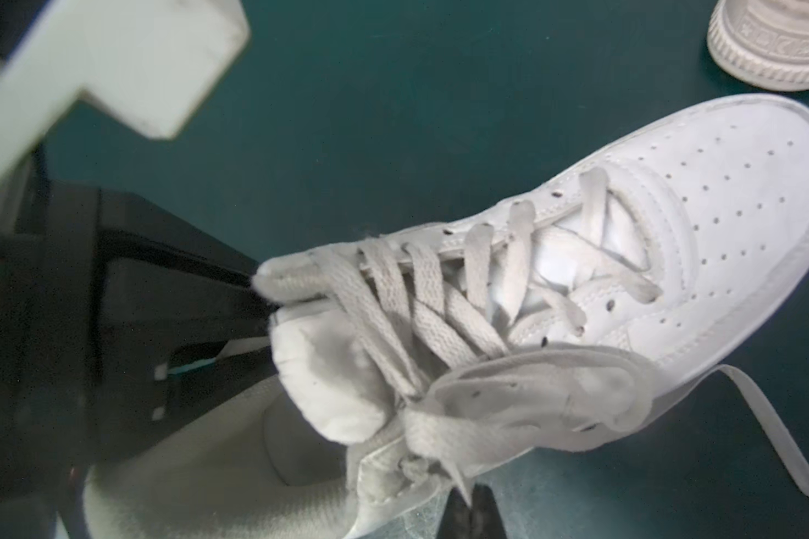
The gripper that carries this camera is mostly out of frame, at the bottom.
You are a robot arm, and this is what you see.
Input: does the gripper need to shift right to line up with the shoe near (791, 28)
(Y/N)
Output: Y.
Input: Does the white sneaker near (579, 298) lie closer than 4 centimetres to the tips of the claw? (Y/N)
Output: N.
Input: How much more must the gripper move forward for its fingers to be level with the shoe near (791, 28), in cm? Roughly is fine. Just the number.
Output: 17
